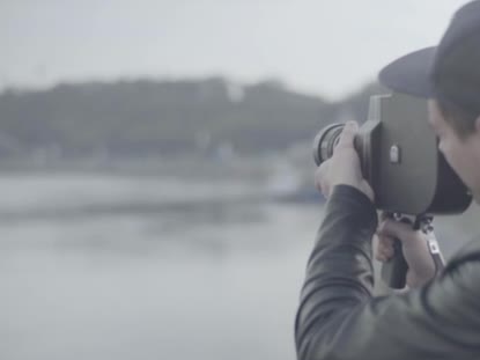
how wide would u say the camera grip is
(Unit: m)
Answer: approx. 0.04 meters
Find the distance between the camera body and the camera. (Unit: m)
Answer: approx. 1.73 meters
